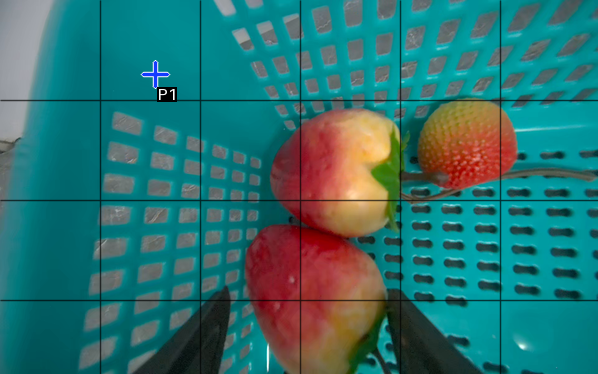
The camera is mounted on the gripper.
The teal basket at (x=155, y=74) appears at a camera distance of 8.3 centimeters.
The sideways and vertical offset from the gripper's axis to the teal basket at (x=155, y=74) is 5.7 centimeters to the left and 8.7 centimeters up.
